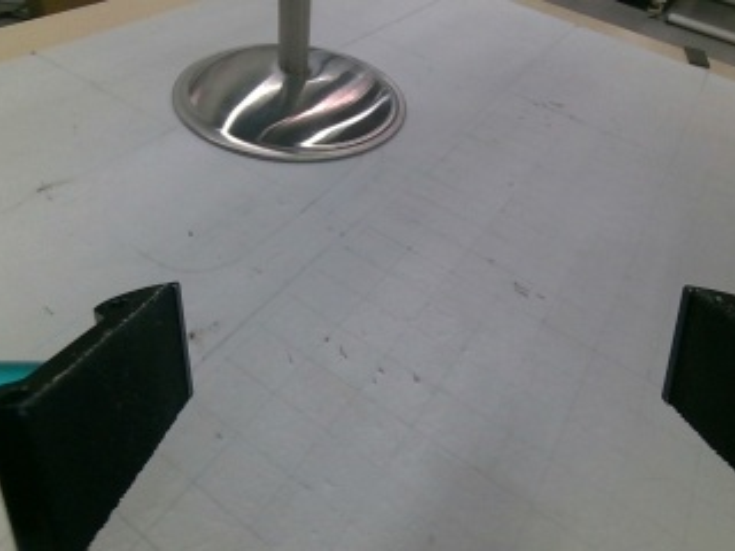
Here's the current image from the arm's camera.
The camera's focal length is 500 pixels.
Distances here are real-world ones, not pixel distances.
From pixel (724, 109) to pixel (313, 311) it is 41.9cm.
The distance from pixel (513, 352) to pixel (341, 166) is 14.5cm.
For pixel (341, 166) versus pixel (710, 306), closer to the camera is pixel (710, 306).
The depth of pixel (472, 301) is 22.8cm.
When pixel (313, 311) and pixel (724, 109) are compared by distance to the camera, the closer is pixel (313, 311).
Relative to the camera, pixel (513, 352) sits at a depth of 21.0cm.
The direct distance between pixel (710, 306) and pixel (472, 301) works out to 15.1cm.
